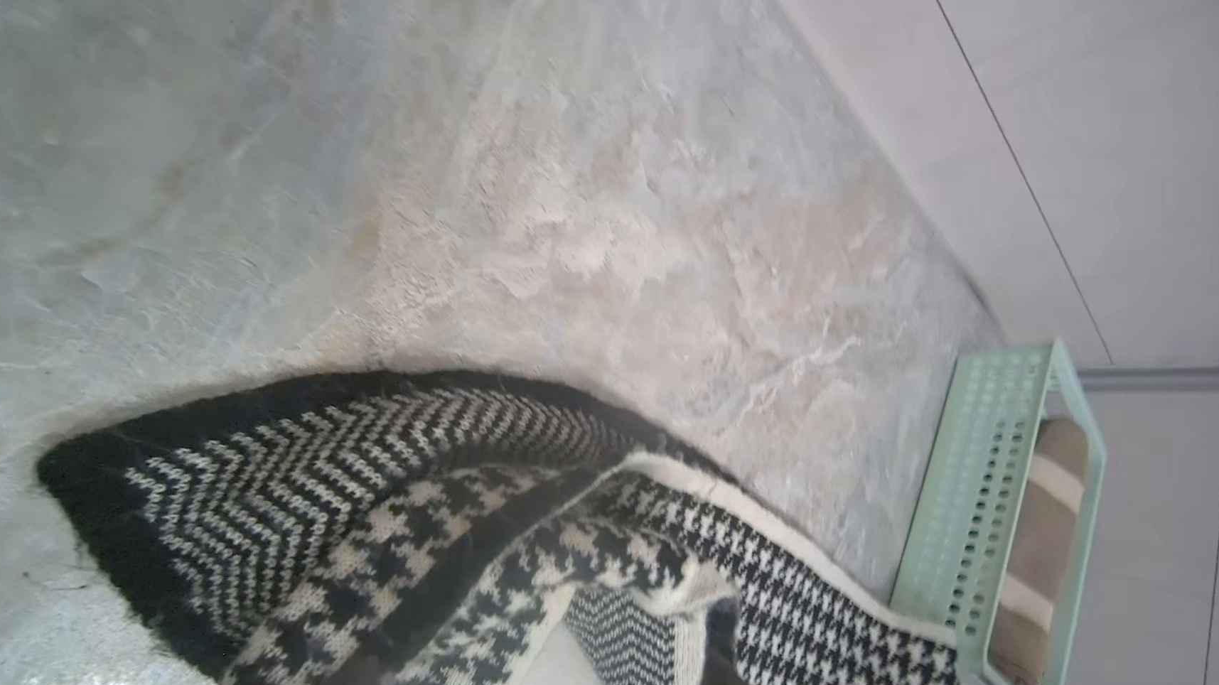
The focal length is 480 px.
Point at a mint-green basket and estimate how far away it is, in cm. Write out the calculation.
Pixel: (1016, 388)
Opposite edges: (972, 673), (1033, 346)
Size in pixels = √((1033 − 972)² + (673 − 346)²) = 333 px
Actual size ≈ 31.7 cm
Distance = focal length × actual size ÷ size in pixels = 480 × 31.7 ÷ 333 = 45.7 cm
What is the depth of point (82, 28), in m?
0.177
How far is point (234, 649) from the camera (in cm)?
19.6
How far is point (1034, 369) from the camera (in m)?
0.491
